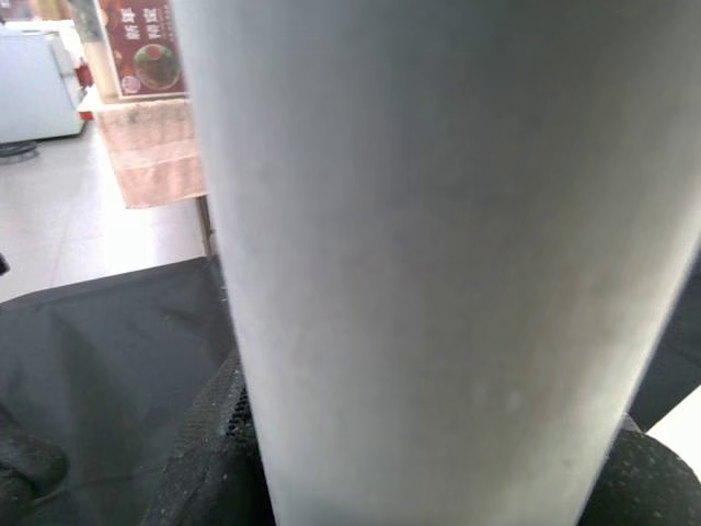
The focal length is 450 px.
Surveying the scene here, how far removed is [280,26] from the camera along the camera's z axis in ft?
0.124

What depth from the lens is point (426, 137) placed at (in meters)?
0.039

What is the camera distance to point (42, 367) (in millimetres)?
255

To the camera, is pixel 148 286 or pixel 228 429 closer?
pixel 228 429

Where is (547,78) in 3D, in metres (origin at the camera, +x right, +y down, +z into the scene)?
(0.016, -0.015, 0.037)

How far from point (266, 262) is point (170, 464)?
0.034 metres

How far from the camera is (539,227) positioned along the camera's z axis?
0.042 m

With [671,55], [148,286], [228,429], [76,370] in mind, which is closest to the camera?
[671,55]

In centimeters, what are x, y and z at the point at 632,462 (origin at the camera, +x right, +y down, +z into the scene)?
(3.9, 2.8, 6.1)

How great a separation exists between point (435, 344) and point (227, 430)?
35mm

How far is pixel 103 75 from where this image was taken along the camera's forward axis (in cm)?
84.0

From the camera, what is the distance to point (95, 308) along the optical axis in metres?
0.300

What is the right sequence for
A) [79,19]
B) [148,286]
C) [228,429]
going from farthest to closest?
[79,19] > [148,286] > [228,429]

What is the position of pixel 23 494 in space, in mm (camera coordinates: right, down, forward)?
(-81, 58, 108)

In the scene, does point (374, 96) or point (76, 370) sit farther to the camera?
point (76, 370)

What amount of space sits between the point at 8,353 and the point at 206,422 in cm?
27.7

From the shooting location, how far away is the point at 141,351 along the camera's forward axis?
26.6cm

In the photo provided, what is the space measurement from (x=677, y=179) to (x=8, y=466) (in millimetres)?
147

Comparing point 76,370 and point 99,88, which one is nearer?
point 76,370

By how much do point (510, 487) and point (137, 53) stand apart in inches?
38.57

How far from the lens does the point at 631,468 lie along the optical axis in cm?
6.1

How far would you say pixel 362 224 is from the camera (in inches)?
1.68

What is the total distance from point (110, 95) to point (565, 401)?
3.323 ft
